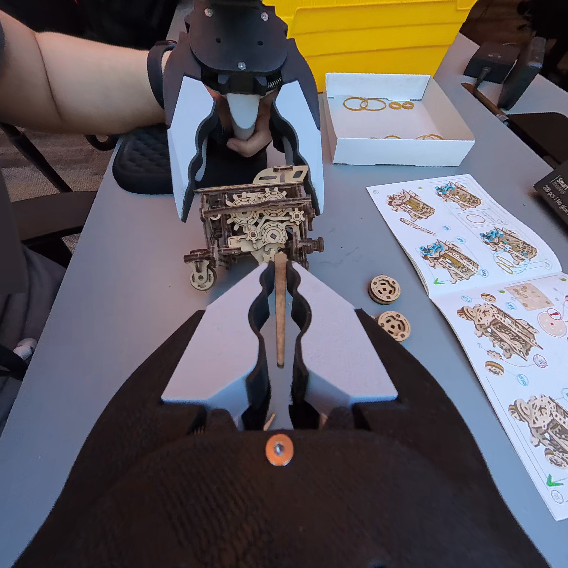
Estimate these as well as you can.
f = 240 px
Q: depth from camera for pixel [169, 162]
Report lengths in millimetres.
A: 281 millimetres
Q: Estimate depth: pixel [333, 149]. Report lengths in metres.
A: 0.31 metres
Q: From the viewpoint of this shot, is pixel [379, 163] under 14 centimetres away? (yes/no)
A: no
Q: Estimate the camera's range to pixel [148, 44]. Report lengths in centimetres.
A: 65 centimetres
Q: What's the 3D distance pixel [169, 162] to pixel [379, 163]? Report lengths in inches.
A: 10 inches
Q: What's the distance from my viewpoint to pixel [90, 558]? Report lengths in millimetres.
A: 38 millimetres
